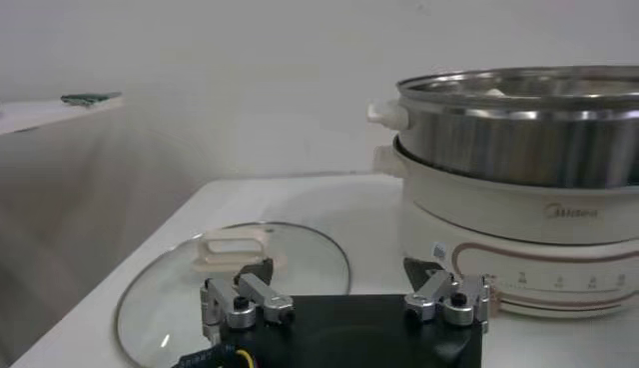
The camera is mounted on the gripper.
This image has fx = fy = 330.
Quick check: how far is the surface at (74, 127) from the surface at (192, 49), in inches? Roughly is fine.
14 inches
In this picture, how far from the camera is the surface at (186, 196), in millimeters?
791 millimeters
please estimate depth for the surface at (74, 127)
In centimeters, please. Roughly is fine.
74 centimeters
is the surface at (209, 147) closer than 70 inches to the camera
Yes
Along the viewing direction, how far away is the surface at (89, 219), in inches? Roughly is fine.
33 inches
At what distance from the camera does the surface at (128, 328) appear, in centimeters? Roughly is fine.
35 centimeters
